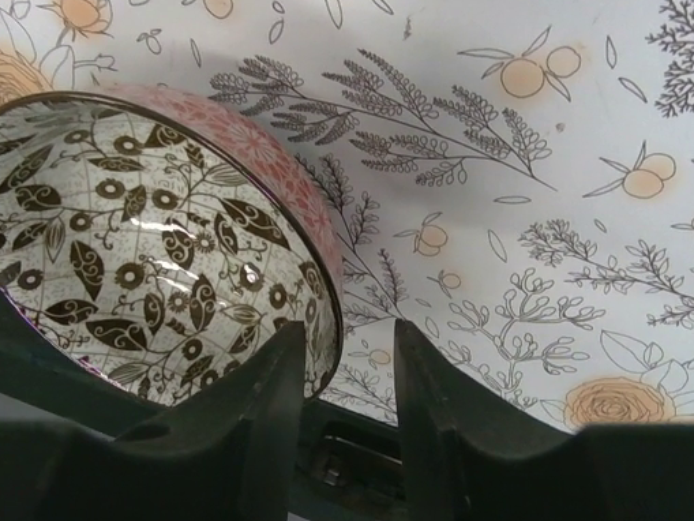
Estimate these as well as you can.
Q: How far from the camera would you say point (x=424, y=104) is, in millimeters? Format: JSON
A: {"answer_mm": 157}
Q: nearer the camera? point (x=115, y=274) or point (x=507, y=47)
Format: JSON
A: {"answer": "point (x=507, y=47)"}
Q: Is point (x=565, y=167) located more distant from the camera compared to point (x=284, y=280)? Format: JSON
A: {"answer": false}
